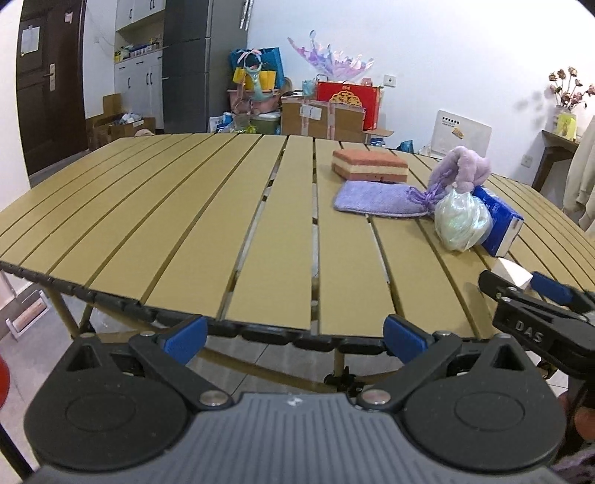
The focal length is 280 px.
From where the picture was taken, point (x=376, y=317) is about 179 mm away.
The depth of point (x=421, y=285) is 210 mm.
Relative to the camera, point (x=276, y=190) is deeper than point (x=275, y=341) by 178 mm.
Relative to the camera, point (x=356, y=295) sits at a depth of 197 mm.
